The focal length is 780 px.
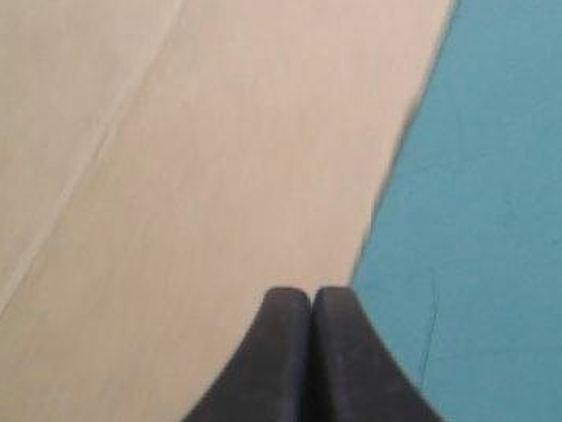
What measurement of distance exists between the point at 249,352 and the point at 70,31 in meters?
0.228

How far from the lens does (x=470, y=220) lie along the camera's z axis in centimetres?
25.9

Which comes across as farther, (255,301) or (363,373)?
(255,301)

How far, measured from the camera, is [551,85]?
0.912 feet

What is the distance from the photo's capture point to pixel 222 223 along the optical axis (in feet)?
0.858

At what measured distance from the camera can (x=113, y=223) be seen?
26.3 cm

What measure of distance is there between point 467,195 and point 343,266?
0.049 meters

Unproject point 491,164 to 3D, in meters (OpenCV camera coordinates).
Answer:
(0.072, -0.016, 0.266)

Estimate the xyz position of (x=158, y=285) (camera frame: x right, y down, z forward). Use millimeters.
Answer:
(-39, 23, 254)

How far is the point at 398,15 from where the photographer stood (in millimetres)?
292

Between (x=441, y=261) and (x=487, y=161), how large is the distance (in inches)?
1.59

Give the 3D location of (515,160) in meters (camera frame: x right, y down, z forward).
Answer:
(0.080, -0.017, 0.267)

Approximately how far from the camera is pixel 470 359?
24.1 centimetres

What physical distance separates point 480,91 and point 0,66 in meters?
0.175

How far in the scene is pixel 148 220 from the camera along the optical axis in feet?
0.864

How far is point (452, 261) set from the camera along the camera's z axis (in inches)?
9.97

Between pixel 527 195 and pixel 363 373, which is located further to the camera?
pixel 527 195

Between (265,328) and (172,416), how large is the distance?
5.70 inches

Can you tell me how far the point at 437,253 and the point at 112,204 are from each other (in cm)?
10.9

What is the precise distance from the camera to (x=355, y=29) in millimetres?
290

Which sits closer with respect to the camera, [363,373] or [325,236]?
[363,373]
